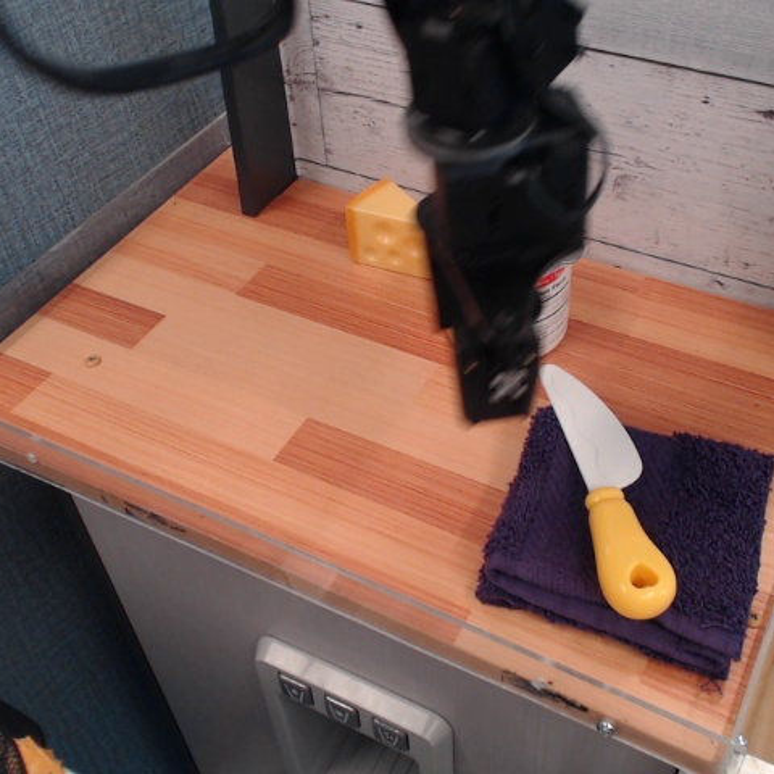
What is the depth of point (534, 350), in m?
0.323
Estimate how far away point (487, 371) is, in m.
0.326
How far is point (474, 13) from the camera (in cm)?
27.3
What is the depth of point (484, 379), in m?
0.328
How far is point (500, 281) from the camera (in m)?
0.315
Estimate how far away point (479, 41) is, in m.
0.266
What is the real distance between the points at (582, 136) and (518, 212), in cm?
3.2
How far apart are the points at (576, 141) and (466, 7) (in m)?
0.052
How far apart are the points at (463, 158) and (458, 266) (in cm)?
4.2
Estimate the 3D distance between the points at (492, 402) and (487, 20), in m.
0.134
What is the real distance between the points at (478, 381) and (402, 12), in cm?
11.8
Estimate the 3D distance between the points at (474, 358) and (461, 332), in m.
0.010
